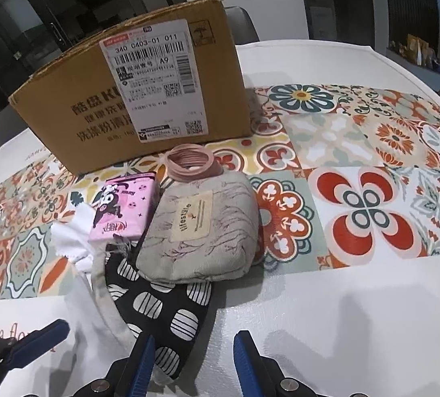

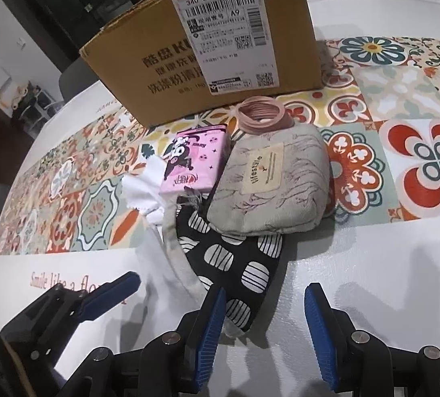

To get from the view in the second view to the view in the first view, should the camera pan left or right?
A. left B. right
B.
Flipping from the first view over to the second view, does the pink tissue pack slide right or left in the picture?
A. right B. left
A.
